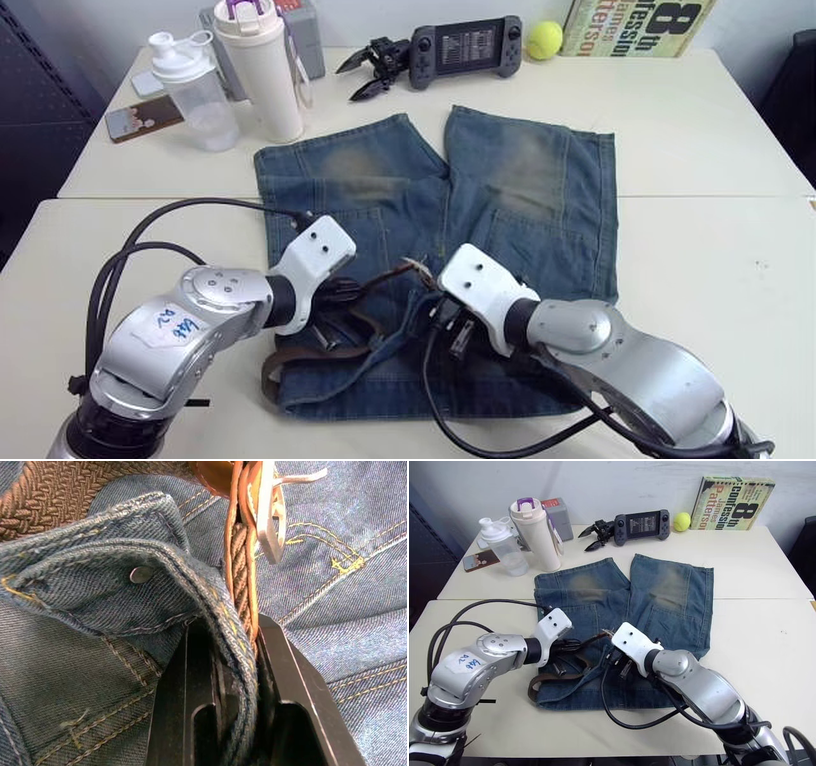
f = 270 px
Tell me the distance between the point at (33,565) and the point at (83,524). Measure in millimetres. Answer: 16 millimeters
i need the depth for the point at (92,673)
Measure in millimetres. Answer: 98 millimeters
For this image, determine the depth of the point at (331,585). Measure in millimetres. Answer: 129 millimeters
What depth does the camera see the point at (83,627) at, in millimetres? Answer: 89 millimeters
Which sits in front relative to the camera, the point at (382,670) or the point at (83,524)? Answer: The point at (83,524)
If I'm looking through this camera, how far away is the point at (247,480), in millimetres? Answer: 68 millimeters
i need the depth for the point at (33,565)
Measure in millimetres. Answer: 65 millimeters
